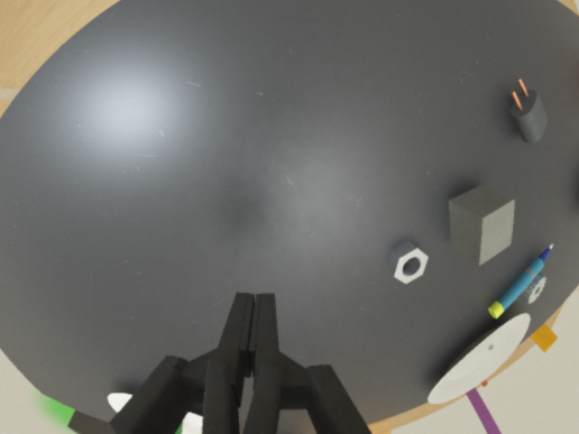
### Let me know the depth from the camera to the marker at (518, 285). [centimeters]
18.6

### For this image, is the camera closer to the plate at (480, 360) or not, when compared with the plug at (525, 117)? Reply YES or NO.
NO

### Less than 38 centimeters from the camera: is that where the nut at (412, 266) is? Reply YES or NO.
YES

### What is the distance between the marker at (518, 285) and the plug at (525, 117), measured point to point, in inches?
7.9

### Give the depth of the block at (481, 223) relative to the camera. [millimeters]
118

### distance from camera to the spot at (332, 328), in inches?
7.3

